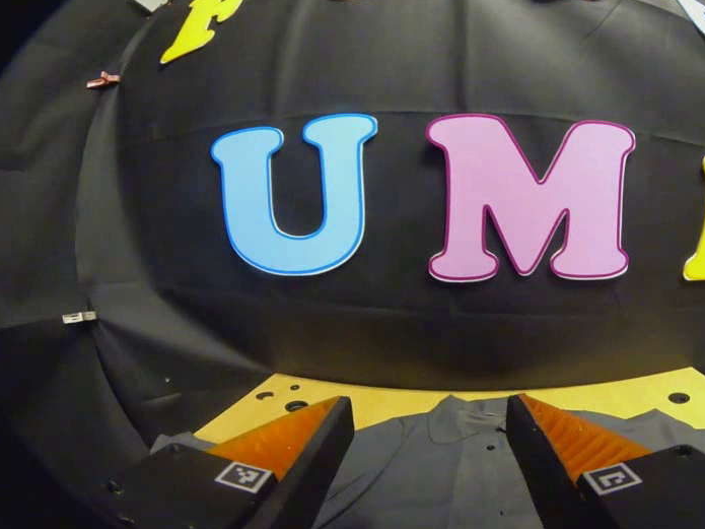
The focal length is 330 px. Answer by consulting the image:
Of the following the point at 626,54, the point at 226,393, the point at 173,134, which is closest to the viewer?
the point at 626,54

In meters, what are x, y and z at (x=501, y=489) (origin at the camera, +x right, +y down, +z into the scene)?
(0.185, 0.377, 0.324)

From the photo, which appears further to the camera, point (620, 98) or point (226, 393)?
point (226, 393)

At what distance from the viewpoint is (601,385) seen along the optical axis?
533mm

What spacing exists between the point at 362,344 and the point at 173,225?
1.704 ft

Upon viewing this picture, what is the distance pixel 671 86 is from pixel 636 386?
76.6 centimetres

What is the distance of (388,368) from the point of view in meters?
0.658

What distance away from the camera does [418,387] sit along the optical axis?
2.161 feet

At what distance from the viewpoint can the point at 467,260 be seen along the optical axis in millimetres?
518

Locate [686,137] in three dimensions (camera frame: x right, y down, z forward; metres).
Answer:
(0.608, -0.283, 0.316)

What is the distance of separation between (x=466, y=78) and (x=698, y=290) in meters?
0.704

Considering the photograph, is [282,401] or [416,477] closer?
[416,477]

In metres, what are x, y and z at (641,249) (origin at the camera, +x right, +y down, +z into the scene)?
(0.519, -0.029, 0.417)

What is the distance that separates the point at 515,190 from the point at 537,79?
0.773 ft

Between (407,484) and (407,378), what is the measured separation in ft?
0.956

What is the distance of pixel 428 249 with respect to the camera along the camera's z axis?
0.537m

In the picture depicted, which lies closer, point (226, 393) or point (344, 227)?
point (344, 227)

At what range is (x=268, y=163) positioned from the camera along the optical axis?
57.0cm

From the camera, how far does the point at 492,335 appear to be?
1.839ft

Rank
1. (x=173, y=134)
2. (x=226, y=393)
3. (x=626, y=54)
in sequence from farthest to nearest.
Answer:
(x=226, y=393) > (x=173, y=134) > (x=626, y=54)

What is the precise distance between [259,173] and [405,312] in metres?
0.404

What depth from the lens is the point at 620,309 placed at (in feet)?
1.510

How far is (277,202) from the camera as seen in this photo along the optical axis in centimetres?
58.8
